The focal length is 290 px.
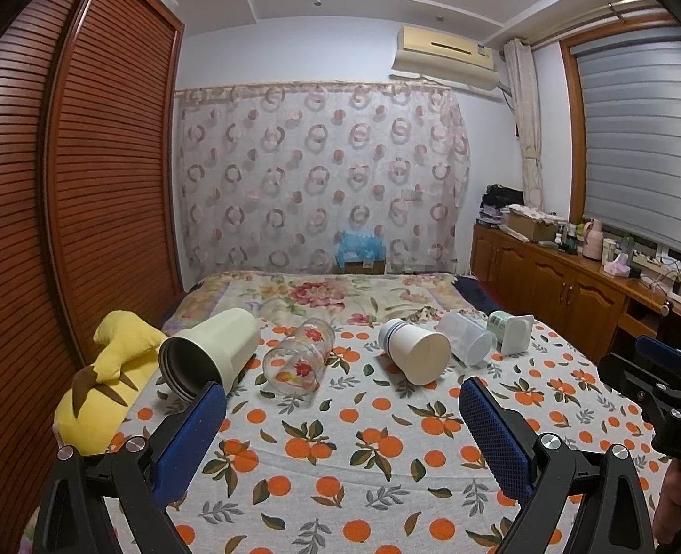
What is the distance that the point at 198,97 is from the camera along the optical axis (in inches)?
70.41

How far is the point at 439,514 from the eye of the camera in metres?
0.163

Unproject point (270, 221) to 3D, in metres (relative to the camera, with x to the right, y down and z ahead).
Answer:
(-0.543, -0.431, 2.172)

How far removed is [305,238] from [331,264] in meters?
0.291

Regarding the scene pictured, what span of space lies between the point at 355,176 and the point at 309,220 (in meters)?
0.495

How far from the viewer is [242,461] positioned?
0.715ft

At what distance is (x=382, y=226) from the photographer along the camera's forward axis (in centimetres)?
225.9

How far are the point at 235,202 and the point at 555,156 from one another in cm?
250.9

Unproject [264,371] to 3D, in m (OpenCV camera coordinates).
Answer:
(-0.100, 0.121, 0.352)

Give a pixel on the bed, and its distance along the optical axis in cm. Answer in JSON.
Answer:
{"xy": [344, 474], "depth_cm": 21.2}

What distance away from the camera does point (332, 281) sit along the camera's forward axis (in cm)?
151.7

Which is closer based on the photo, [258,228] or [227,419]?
[227,419]

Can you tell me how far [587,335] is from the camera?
3.446ft

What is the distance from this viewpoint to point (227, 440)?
0.788 ft

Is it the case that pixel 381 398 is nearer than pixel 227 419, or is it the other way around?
pixel 227 419

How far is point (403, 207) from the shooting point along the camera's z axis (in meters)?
2.215

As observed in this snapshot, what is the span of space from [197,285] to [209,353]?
1241 mm
